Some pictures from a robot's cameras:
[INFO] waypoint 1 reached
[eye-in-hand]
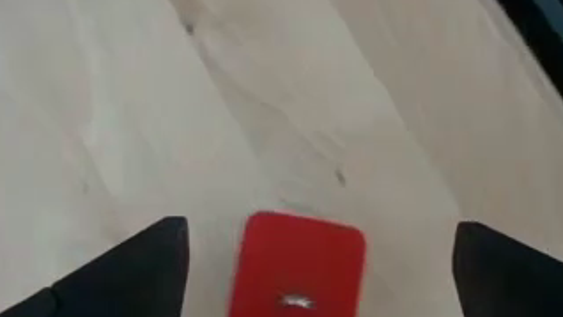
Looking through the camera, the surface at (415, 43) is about 19 centimetres away.
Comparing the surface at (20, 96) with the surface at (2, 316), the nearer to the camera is the surface at (2, 316).
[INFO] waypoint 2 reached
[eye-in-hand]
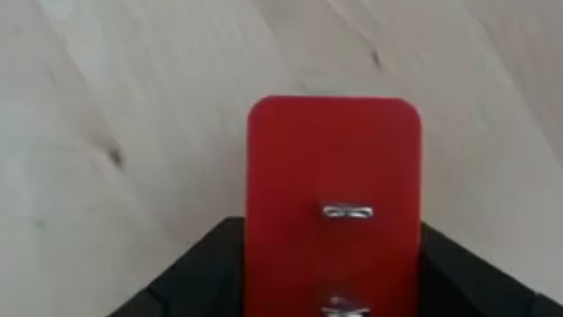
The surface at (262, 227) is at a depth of 9 centimetres.
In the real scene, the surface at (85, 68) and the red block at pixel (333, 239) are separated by 8 centimetres, point to point.
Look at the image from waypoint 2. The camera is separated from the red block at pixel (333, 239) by 9 centimetres.
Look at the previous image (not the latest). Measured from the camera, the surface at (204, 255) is 18 centimetres away.
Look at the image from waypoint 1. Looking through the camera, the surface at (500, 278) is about 9 centimetres away.
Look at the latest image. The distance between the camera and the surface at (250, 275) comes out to 9 centimetres.
